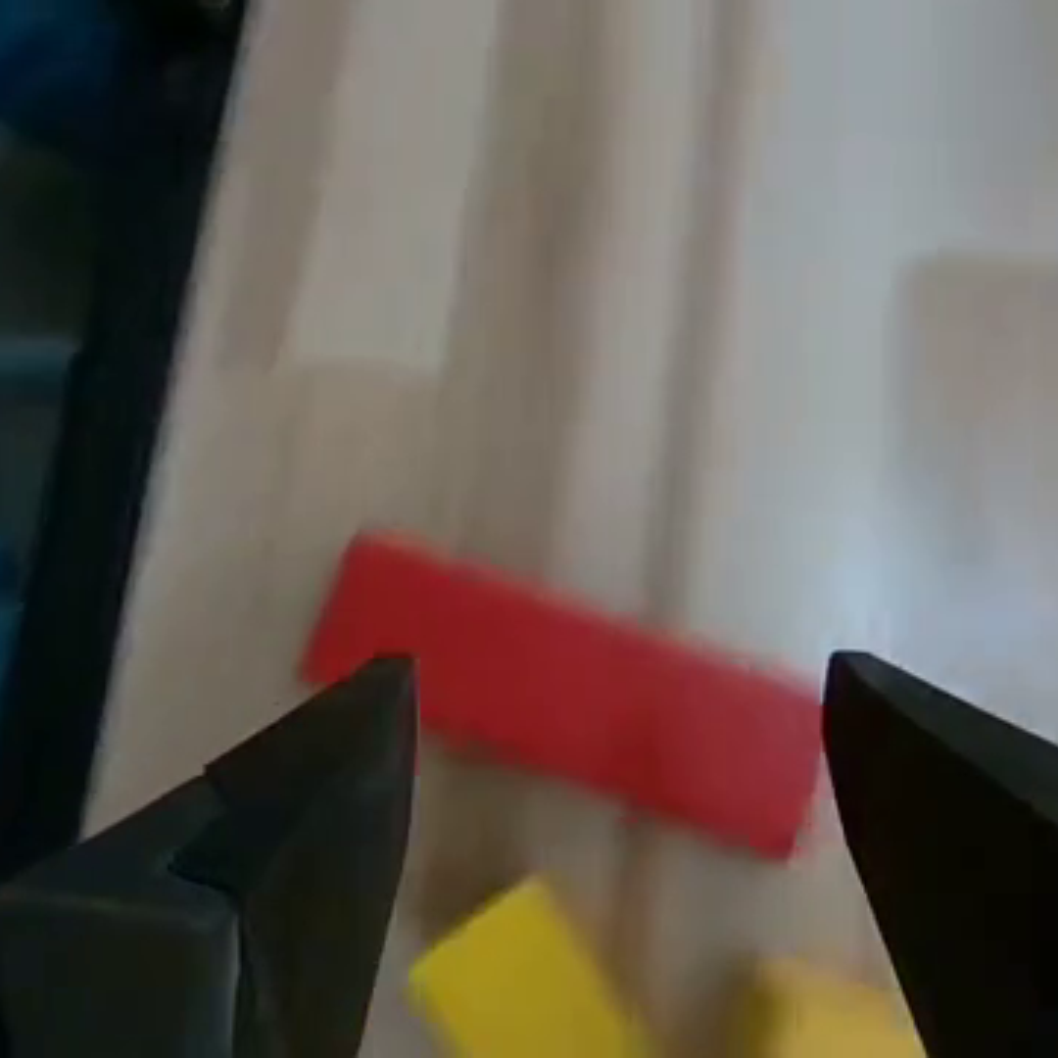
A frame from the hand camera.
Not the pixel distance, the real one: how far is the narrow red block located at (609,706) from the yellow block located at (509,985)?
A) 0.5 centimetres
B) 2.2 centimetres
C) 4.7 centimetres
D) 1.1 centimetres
C) 4.7 centimetres
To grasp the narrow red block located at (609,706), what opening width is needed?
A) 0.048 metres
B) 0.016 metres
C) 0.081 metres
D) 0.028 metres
D) 0.028 metres
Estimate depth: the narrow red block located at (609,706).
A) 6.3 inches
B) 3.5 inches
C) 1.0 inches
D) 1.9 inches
A) 6.3 inches
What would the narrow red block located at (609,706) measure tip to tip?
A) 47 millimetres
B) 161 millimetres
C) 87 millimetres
C) 87 millimetres
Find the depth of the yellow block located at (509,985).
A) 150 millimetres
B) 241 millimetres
A) 150 millimetres
